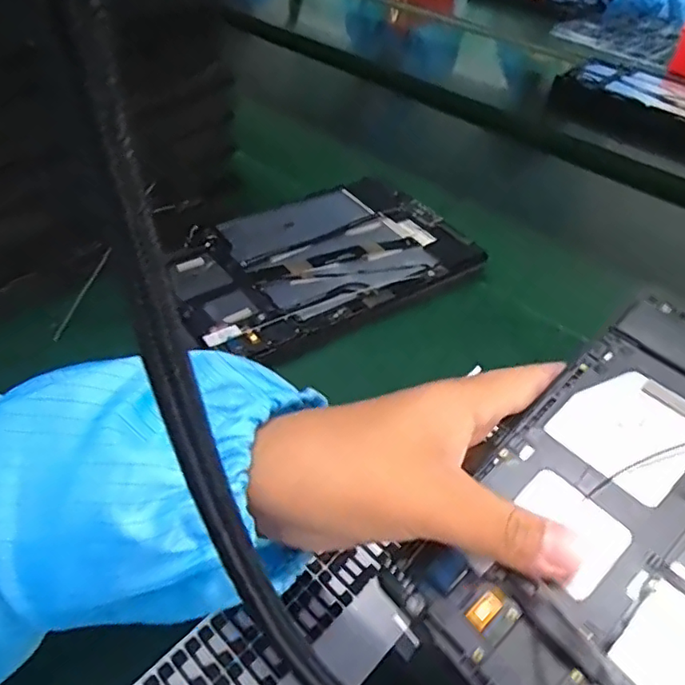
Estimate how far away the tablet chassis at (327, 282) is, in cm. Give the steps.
Edges: (189, 336), (483, 249)
Physical size ~ 24.4 cm
Apparent size = sqrt((483 - 189)**2 + (336 - 249)**2) = 307 px
Focal length ~ 590 px
Depth = focal length * physical size / apparent size = 590 * 24.4 / 307 = 46.9 cm
